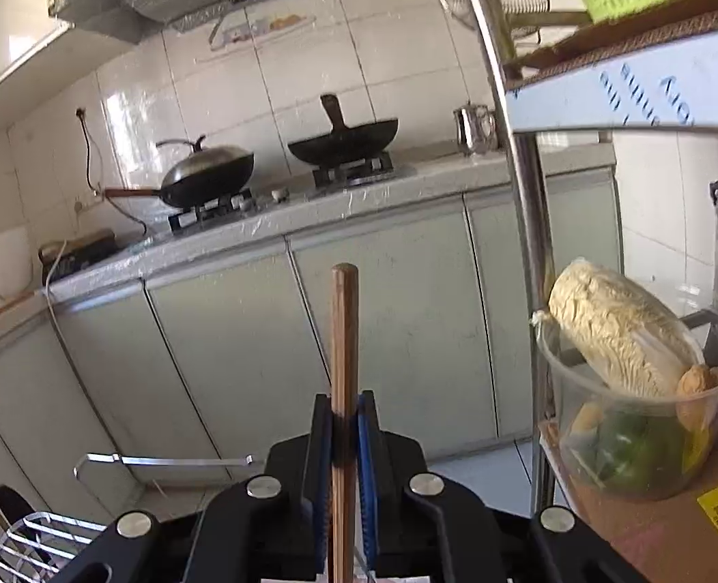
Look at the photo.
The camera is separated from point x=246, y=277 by 94 cm.
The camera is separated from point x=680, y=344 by 33 cm.
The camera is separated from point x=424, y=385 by 101 cm.
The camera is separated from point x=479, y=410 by 104 cm.
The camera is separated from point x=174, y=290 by 96 cm.
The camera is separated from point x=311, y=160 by 110 cm.
